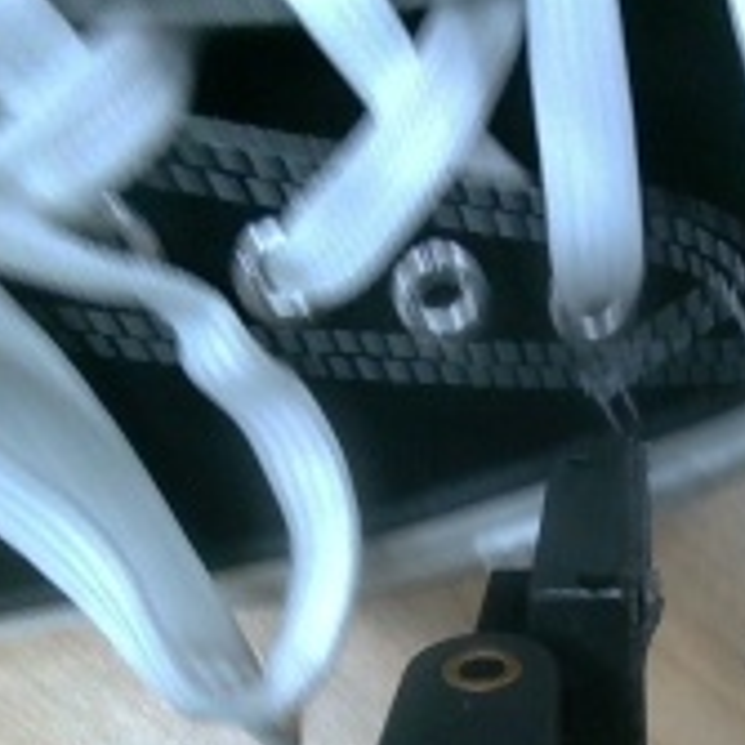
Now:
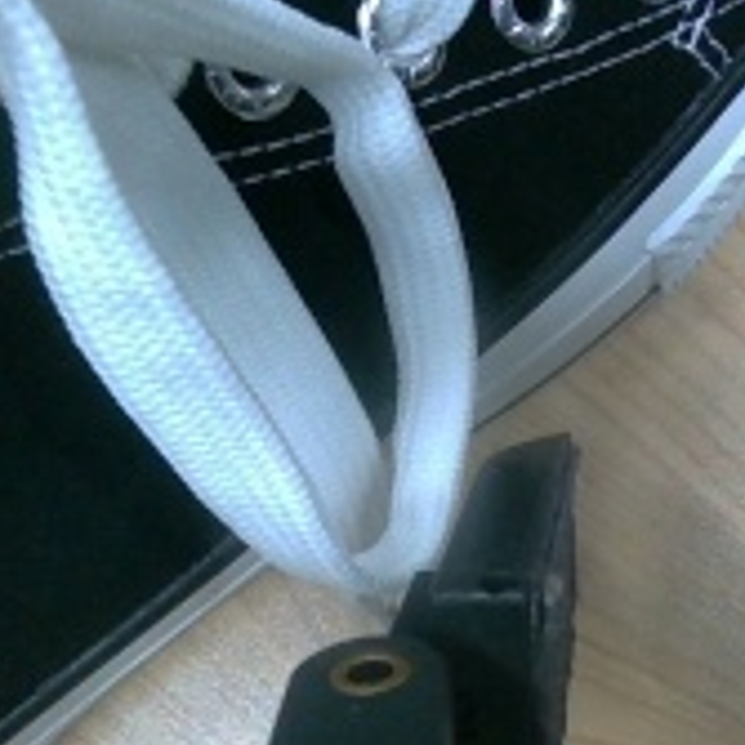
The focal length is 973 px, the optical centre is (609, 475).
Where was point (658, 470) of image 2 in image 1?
hidden
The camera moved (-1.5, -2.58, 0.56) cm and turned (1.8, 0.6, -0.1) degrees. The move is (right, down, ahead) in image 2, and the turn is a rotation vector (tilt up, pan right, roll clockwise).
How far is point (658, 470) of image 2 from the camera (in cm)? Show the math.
In image 1: hidden, so can't triangulate
Depth: about 14.8 cm
